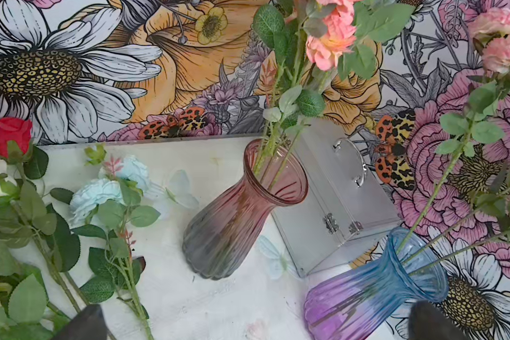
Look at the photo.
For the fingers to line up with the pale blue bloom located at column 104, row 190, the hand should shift twenty-two centimetres left.
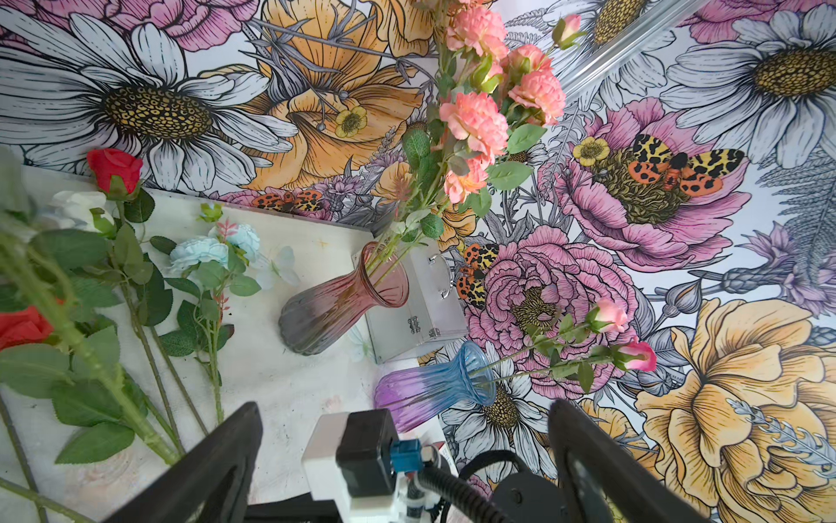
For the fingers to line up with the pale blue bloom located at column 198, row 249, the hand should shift twenty-eight centimetres left.
